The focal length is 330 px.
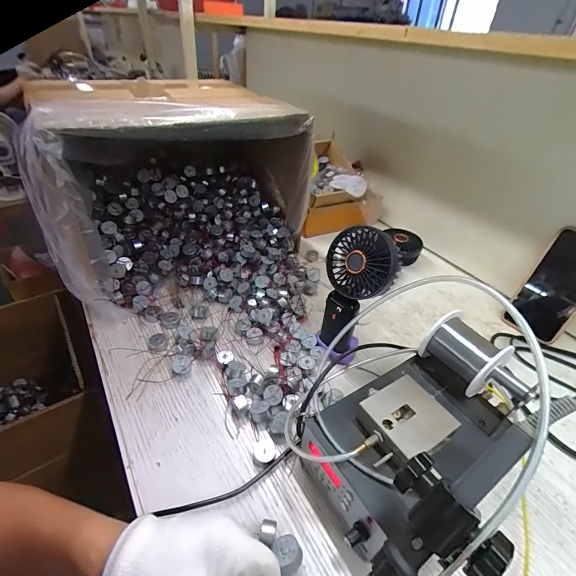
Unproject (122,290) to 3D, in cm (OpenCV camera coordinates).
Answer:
(-24.8, 0.4, 49.8)

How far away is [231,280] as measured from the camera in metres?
0.536

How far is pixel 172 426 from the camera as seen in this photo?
0.374 m

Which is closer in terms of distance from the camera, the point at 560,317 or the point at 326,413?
the point at 326,413

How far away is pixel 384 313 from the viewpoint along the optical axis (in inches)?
21.61

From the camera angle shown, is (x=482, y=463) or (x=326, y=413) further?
(x=326, y=413)

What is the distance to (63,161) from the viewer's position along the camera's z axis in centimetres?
34.0

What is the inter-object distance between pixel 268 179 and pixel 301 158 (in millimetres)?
107

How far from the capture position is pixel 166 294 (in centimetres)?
52.5

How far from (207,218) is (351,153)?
16.43 inches

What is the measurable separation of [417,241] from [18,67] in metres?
1.616

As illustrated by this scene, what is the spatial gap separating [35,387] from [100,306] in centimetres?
37.7

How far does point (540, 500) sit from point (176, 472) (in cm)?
37.1

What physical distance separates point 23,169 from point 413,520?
478 mm

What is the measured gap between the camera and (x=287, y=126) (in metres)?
0.484

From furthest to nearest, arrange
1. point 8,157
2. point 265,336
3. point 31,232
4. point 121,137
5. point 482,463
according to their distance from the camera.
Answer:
point 31,232, point 8,157, point 265,336, point 121,137, point 482,463

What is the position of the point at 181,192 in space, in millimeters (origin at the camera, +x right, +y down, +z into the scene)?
(-194, -174, 606)

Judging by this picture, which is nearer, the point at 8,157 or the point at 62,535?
the point at 62,535

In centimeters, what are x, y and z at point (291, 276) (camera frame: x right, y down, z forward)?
(0.6, -1.9, 57.4)

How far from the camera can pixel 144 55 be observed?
3.864 feet

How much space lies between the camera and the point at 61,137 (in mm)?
338

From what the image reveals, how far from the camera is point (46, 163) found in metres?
0.361

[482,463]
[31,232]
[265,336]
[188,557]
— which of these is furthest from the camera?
[31,232]
